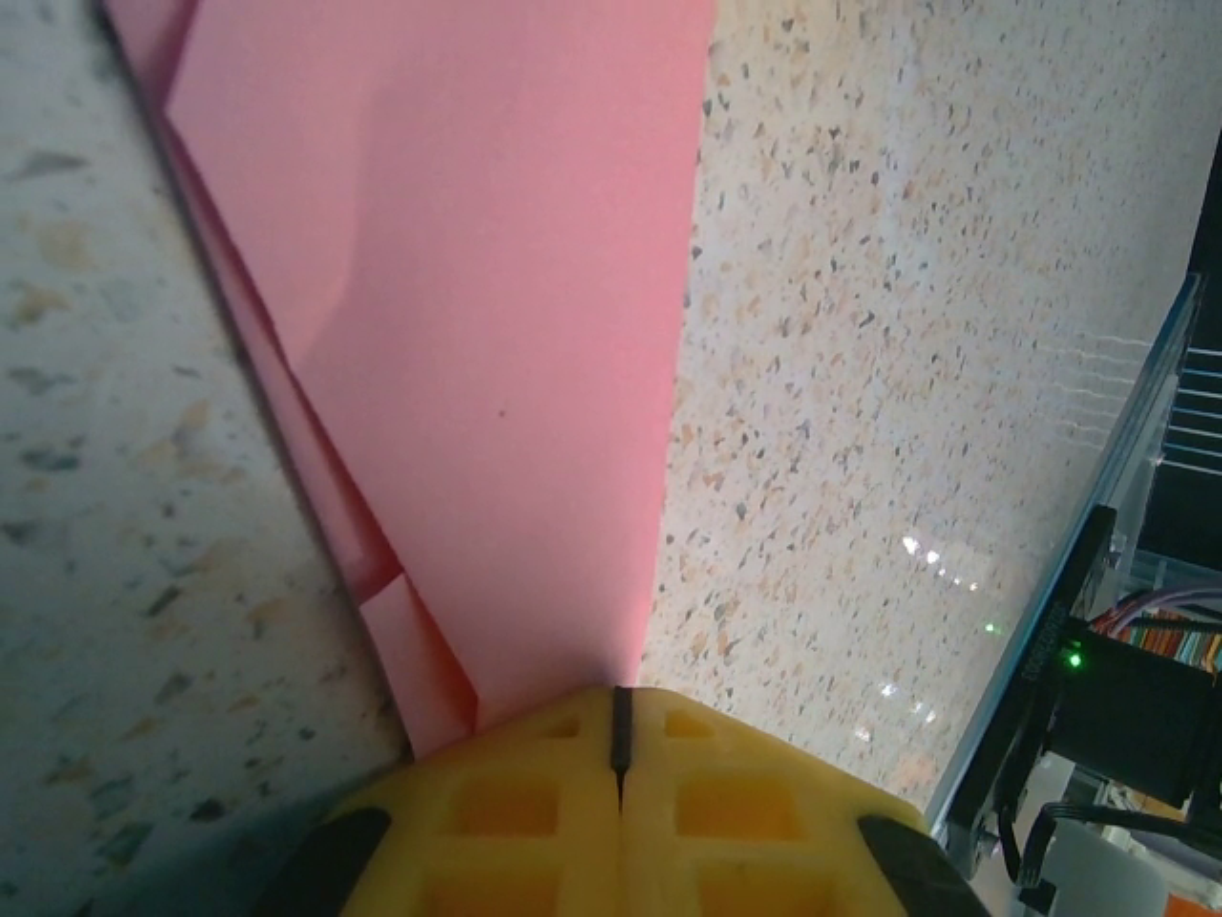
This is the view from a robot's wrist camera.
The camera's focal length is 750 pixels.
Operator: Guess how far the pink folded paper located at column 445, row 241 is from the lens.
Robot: 0.060 m from the camera.
